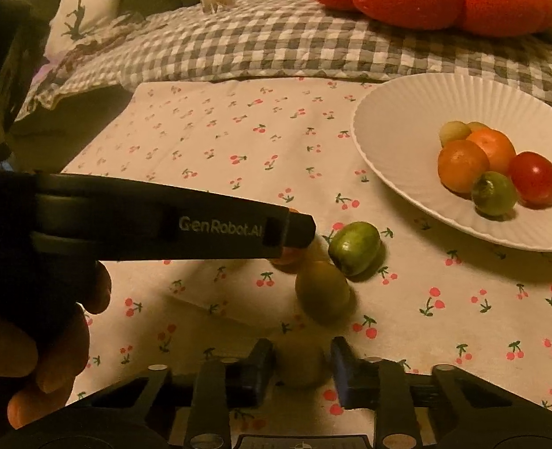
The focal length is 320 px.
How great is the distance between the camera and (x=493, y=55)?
28.2 cm

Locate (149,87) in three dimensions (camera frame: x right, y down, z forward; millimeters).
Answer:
(-197, -214, 452)

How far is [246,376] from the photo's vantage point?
9.1 centimetres

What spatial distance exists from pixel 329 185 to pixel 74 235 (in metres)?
0.199

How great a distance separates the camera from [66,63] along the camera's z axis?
27.31 inches

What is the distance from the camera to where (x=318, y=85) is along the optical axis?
13.94 inches

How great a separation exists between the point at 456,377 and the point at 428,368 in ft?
0.262

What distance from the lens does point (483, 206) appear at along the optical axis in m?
0.164

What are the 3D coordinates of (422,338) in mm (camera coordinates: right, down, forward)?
(77, 59, 153)

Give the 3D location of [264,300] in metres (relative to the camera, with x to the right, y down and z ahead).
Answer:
(-0.007, 0.044, 0.190)

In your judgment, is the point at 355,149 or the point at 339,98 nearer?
the point at 355,149

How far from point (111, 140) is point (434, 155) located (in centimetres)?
38.5

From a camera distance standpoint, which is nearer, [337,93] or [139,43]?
[337,93]

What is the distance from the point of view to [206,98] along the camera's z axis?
40.2 cm

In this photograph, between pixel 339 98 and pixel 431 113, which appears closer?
pixel 431 113

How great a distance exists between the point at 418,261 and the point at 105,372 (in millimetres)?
212

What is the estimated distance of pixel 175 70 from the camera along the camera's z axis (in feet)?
1.459

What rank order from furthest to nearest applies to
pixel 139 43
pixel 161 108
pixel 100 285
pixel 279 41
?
pixel 139 43 > pixel 161 108 > pixel 279 41 > pixel 100 285

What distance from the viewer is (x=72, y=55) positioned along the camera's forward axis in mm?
706

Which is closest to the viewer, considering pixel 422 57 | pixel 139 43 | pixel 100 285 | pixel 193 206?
pixel 193 206

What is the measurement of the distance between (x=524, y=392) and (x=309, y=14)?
46.7 cm

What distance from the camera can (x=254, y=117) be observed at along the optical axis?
337mm

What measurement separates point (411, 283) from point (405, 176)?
69 mm
